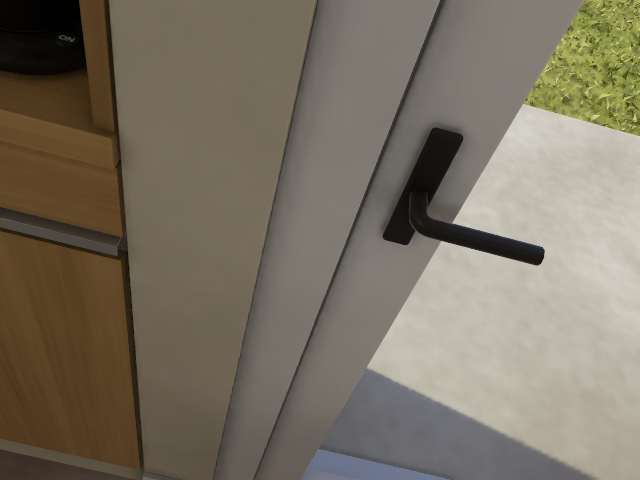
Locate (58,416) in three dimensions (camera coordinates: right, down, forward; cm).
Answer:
(-45.0, 30.4, 95.8)

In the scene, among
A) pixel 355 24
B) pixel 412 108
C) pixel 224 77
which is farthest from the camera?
pixel 412 108

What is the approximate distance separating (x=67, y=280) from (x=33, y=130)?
227 mm

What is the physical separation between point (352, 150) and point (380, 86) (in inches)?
2.56

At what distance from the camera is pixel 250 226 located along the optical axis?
529 millimetres

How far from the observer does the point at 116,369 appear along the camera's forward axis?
790 millimetres

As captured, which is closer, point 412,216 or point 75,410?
point 412,216

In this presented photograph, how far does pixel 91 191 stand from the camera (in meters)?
0.52

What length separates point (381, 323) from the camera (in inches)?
26.35

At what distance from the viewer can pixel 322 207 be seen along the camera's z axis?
20.36 inches

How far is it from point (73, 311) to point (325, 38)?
48.4 cm

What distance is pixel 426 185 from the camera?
1.598 ft

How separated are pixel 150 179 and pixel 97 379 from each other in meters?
0.45

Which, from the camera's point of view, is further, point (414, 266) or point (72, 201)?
point (414, 266)

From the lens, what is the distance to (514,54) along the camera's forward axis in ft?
1.30

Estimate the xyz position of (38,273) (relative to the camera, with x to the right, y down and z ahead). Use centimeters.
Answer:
(-32.1, 3.8, 63.5)

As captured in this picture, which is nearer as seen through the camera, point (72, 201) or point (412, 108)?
point (412, 108)

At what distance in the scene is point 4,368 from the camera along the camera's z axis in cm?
84.3

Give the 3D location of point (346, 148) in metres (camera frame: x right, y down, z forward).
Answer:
(0.022, -0.076, 0.462)

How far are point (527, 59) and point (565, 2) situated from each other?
0.04 meters

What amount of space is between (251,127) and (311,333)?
34.5 centimetres

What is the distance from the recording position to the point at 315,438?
953 millimetres

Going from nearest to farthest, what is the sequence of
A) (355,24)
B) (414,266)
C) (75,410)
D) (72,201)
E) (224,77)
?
(355,24)
(224,77)
(72,201)
(414,266)
(75,410)
